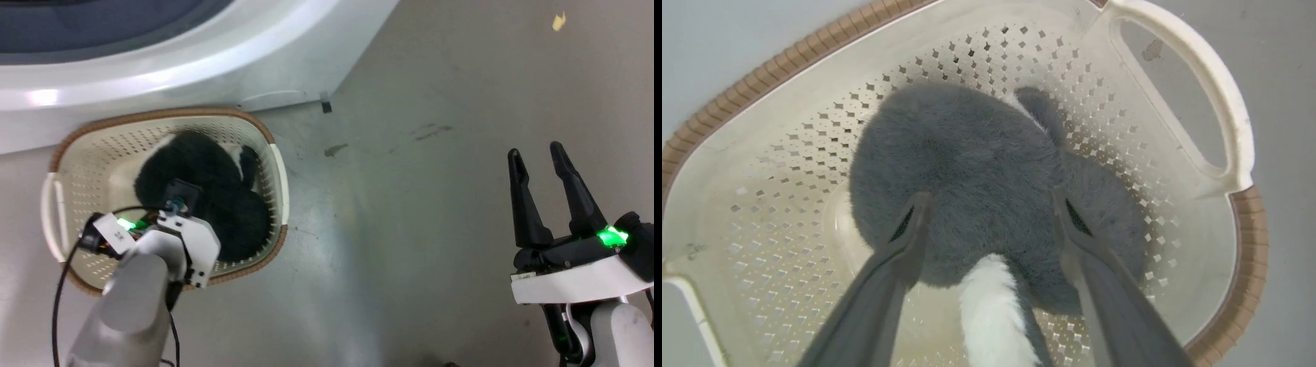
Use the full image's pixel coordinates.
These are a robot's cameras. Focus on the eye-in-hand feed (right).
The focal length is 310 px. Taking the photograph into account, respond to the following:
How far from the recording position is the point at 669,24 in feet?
0.399

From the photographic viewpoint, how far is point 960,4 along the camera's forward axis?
0.590 ft

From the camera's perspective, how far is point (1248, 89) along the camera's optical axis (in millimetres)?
301

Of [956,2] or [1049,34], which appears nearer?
[956,2]

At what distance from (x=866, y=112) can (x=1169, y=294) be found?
24.2cm

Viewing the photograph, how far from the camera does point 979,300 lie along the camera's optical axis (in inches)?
7.17

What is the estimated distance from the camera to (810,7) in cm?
15.1

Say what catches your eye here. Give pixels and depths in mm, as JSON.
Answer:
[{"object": "basket", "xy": [780, 59], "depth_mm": 161}]

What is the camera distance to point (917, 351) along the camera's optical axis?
25.3 centimetres

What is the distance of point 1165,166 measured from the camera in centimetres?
19.0

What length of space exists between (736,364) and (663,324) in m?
0.042

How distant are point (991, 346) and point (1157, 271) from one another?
111 mm

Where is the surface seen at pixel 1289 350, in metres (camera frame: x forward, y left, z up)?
(0.278, -0.287, -0.160)

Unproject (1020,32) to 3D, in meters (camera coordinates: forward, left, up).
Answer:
(0.213, -0.022, 0.109)

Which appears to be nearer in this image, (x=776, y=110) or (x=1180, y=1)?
(x=776, y=110)

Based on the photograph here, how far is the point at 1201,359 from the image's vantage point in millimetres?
135

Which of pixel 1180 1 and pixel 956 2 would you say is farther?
pixel 1180 1

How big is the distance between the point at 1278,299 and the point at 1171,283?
0.680ft
